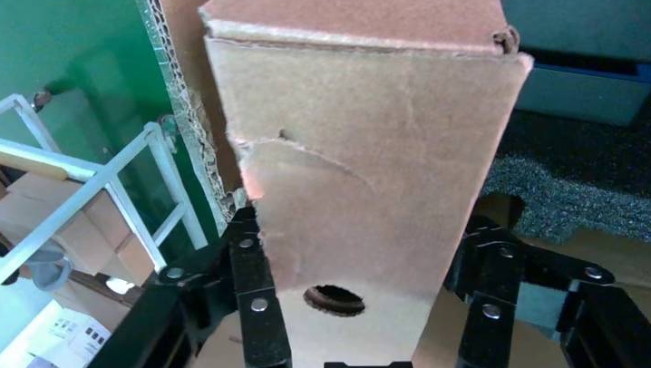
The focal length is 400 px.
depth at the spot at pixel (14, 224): 44.6 in.
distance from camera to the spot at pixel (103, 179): 46.1 in.
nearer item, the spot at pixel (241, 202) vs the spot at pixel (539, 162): The spot at pixel (241, 202).
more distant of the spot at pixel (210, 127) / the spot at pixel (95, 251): The spot at pixel (95, 251).
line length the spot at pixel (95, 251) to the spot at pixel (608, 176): 51.0 in.
